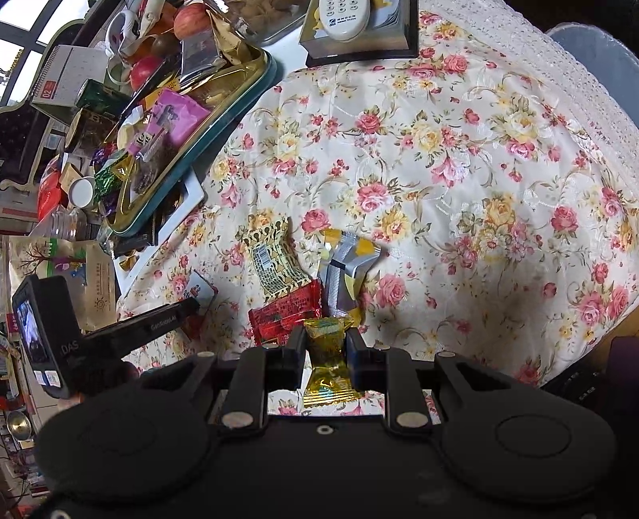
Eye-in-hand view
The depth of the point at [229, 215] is 12.2 inches.
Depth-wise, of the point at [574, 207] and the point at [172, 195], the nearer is the point at [574, 207].
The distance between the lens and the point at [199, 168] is 13.0 inches.
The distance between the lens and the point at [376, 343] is 9.3 inches.
